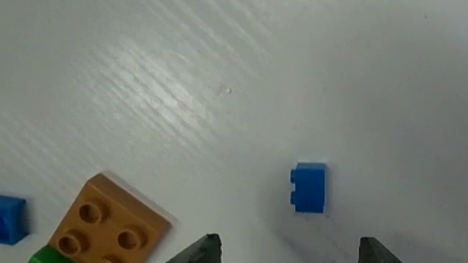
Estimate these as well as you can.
If the image is covered over from the top downward, is the tiny blue lego @ 308,176 hidden before the orange brick @ 108,231?
Answer:
yes
Bucketing x into two bins where bin 0 is the right half, which does the orange brick @ 108,231 fall in, column 0 or column 1?
Answer:
column 1
If this shot were printed on clear film and looked at from the back, would the orange brick @ 108,231 appear on the left or right of the tiny blue lego @ 308,176?
Answer:
right
For the sentence 'the orange brick @ 108,231 is ___ than the tiny blue lego @ 308,176', which word would give a correct statement, smaller or bigger?
Answer:
bigger
